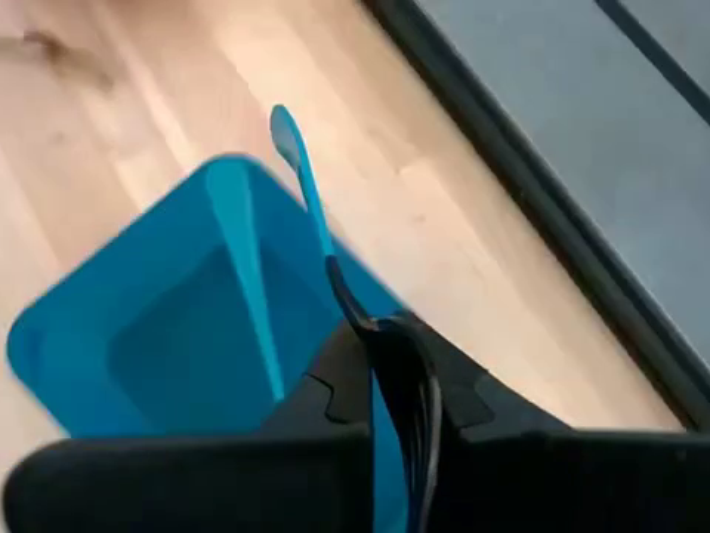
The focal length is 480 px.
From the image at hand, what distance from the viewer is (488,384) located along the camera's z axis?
74mm

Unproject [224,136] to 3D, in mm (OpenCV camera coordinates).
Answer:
(-78, -77, 282)

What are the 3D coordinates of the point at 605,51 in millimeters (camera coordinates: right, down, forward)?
(563, -485, 1105)

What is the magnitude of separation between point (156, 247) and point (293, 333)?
3.48 inches

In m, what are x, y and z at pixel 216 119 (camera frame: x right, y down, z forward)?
(-0.084, -0.089, 0.285)

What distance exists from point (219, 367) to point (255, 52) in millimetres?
197

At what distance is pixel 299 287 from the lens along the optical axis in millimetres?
261

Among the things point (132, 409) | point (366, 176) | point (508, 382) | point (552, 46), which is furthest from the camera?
point (552, 46)

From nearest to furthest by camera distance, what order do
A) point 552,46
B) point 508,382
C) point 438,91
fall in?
point 508,382, point 438,91, point 552,46

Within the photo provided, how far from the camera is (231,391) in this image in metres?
0.242

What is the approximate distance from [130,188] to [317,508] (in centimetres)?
26.8

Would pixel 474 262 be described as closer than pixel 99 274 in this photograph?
No

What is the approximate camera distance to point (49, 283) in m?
0.244

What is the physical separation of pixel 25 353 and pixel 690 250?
1.095 meters

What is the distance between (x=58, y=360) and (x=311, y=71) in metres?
0.222

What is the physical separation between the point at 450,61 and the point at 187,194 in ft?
0.587

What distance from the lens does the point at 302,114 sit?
0.294m

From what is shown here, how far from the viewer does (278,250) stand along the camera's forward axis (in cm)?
26.5

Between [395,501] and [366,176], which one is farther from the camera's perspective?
[366,176]

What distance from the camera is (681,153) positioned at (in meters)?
1.074

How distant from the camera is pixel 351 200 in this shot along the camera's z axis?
11.14 inches

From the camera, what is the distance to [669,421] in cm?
27.4

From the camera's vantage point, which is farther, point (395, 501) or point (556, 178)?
point (556, 178)
